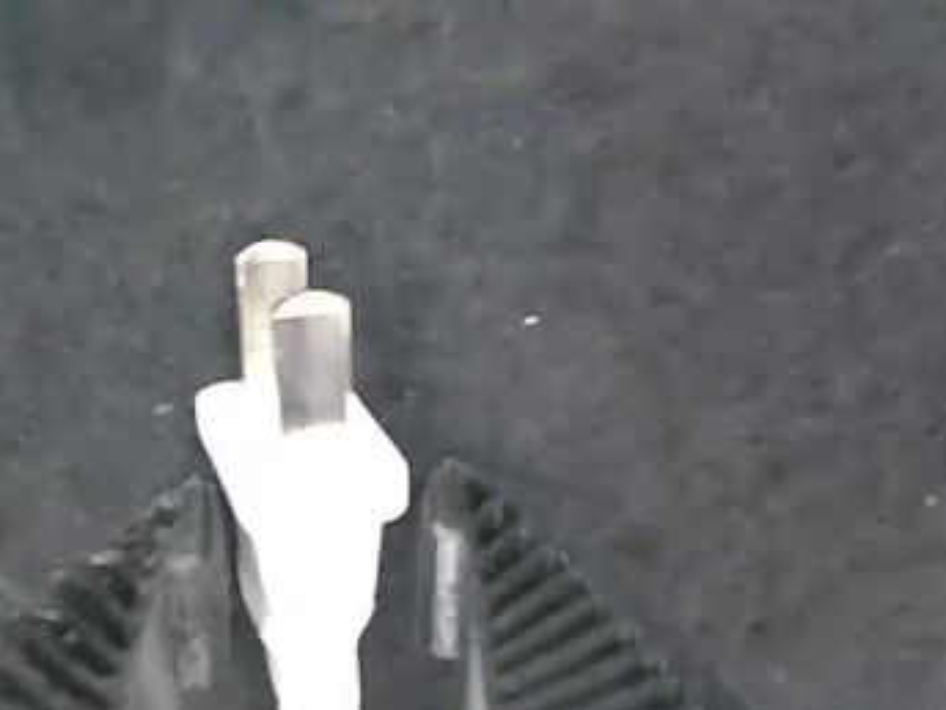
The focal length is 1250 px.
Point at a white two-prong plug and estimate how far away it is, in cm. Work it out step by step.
Pixel: (314, 477)
Opposite edges: (239, 527), (409, 481)
Apparent span = √((409 - 239)² + (527 - 481)²) = 176 px
Actual span ≈ 1.6 cm
Distance from the camera = focal length · actual span / apparent span = 1250 · 1.6 / 176 = 11.4 cm
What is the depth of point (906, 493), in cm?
13.7
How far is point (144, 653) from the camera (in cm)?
10.4
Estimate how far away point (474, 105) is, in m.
0.114
